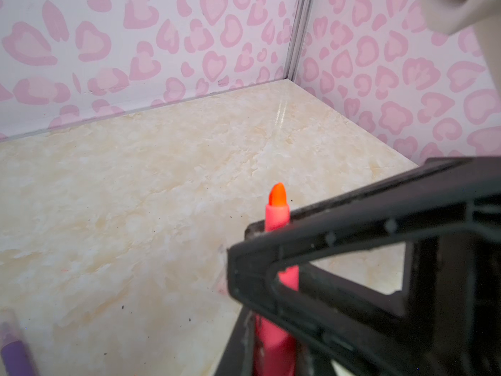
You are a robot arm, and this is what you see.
For a vector drawn from the orange pen at pixel (274, 351) to the purple pen at pixel (9, 340) in image coordinates, does its horizontal component point left or right?

left

To crop this photo so the purple pen at pixel (9, 340) is cut out but the orange pen at pixel (274, 351) stays in, which side should be trimmed: right or left?

left

